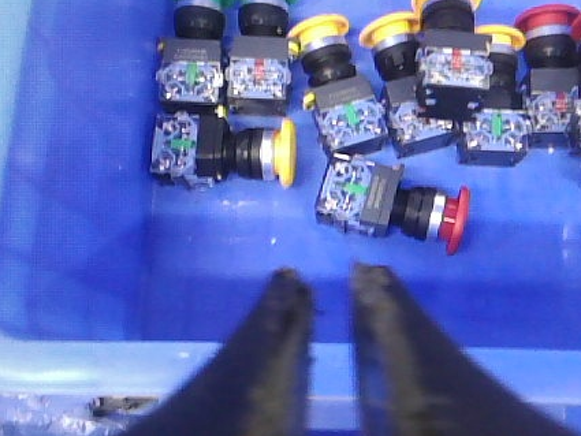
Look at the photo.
* **real distance point <513, 30> to point <197, 38>:** 17.8 cm
* **point <442, 316> depth from viewpoint:** 35.8 cm
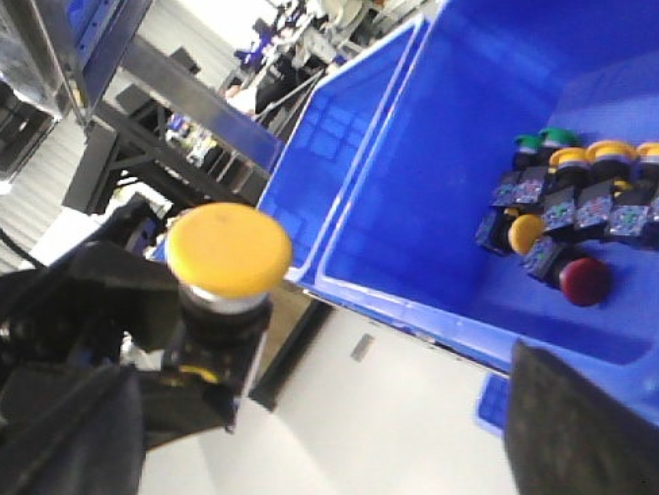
* **real distance point <247, 333> to point <593, 334>:** 37.4 cm
* **point <400, 407> depth from viewpoint:** 221.7 cm
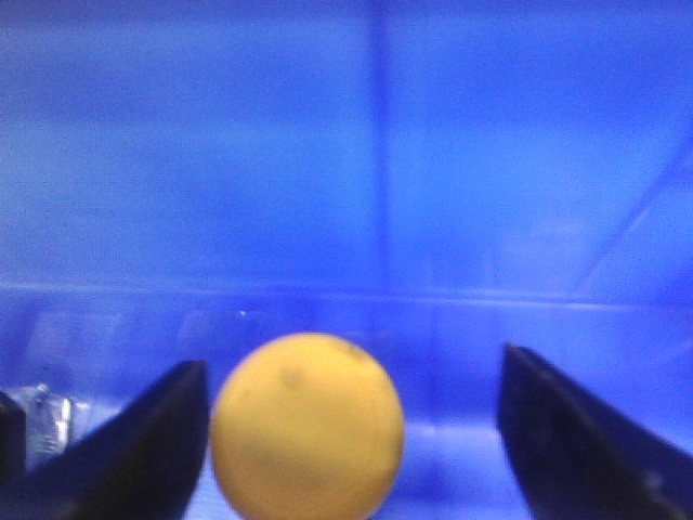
* **real distance point <167, 495> to point <96, 288>:** 13.1 cm
* **point <167, 495> depth from viewpoint:** 9.3 cm
